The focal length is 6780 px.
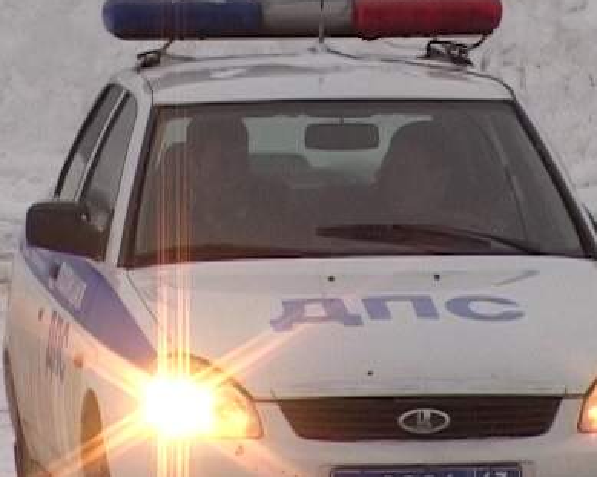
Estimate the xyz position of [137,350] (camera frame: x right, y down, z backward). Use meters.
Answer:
(-0.41, 0.29, -17.28)

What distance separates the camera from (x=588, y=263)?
18731 mm

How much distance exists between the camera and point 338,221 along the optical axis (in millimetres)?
19094

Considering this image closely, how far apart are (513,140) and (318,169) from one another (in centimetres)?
58

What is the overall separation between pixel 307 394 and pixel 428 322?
1.96ft

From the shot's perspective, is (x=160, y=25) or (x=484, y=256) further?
(x=160, y=25)

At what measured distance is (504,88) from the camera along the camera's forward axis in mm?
20359

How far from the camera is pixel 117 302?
18.1 metres

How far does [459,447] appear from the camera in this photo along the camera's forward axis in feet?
54.7

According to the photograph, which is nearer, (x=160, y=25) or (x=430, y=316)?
(x=430, y=316)

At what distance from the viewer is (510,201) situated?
768 inches

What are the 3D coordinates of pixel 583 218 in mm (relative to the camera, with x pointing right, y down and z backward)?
(815, -57, -19356)

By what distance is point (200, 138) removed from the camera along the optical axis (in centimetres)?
1957

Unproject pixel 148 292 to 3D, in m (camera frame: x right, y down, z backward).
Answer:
(-0.40, 0.14, -17.97)

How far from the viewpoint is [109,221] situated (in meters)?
19.4

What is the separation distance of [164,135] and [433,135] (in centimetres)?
79

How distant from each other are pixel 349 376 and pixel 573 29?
5970cm

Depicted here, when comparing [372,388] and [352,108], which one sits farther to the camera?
[352,108]

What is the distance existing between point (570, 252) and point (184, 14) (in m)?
3.98

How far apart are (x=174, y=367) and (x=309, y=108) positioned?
2921 mm

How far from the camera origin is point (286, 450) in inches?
656
